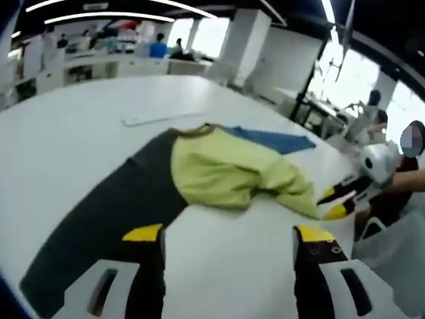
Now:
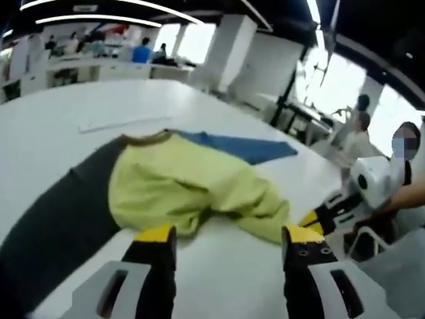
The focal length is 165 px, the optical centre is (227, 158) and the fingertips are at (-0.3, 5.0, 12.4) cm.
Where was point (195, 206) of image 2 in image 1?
[248, 185]
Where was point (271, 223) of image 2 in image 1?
[301, 198]
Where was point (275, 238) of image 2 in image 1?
[304, 211]
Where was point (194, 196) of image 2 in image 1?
[248, 176]
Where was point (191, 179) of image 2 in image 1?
[246, 164]
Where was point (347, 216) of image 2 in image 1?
[362, 194]
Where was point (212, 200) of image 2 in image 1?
[260, 180]
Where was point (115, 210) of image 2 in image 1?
[183, 190]
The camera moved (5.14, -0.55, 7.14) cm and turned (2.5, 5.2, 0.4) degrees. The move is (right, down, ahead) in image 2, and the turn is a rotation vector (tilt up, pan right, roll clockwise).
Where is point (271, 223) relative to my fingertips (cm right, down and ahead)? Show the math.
Same point in image 1: (301, 198)
Lens distortion: small
Corrected for the turn = (301, 198) rotated by (-2.5, -5.2, -0.4) degrees = (285, 204)
Shift in y = 204 - 223 = -19 px
Pixels from centre = 204 - 158 = 46 px
Depth = (focal length × move down - pixels from centre × move ahead) / shift = (165 × (-0.55) - 46 × 7.14) / (-19) = (-90.75 - 328.44) / (-19) = -419.19 / (-19) = 22.1 cm
Right of the camera ≈ 6.3 cm
Down from the camera ≈ 9.4 cm
From the fingertips = (right, down, depth) - fingertips = (6.3, 9.4, 22.1) - (-0.3, 5.0, 12.4) = (6.6, 4.4, 9.7) cm
Would closing now pinch that exact spot? no
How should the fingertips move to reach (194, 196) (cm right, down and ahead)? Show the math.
Same point in image 1: (248, 176)
Lens distortion: small
Corrected for the turn = (248, 176) rotated by (-2.5, -5.2, -0.4) degrees = (233, 183)
Shift in x = 233 - 194 = 39 px
Pixels from centre = 233 - 227 = 6 px
Depth = (focal length × move right - pixels from centre × move ahead) / shift = (165 × 5.14 - 6 × 7.14) / 39 = (848.1 - 42.84) / 39 = 805.26 / 39 = 20.6 cm
Right of the camera ≈ -4.2 cm
Down from the camera ≈ 4.9 cm
From the fingertips = (right, down, depth) - fingertips = (-4.2, 4.9, 20.6) - (-0.3, 5.0, 12.4) = (-3.9, -0.1, 8.2) cm
Would closing now pinch that exact spot? no
